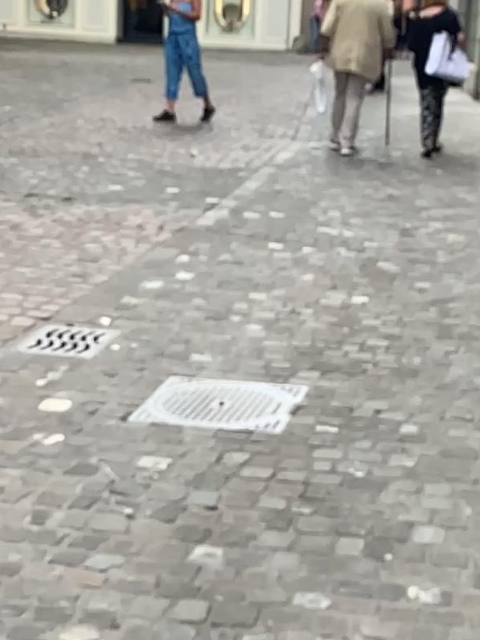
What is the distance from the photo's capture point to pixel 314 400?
4380 mm

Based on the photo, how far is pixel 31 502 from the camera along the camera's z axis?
344 cm

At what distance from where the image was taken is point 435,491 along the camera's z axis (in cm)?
361

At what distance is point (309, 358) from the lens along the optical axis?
4.87 meters

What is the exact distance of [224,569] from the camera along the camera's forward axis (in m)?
3.09

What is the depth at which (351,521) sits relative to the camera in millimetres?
3394
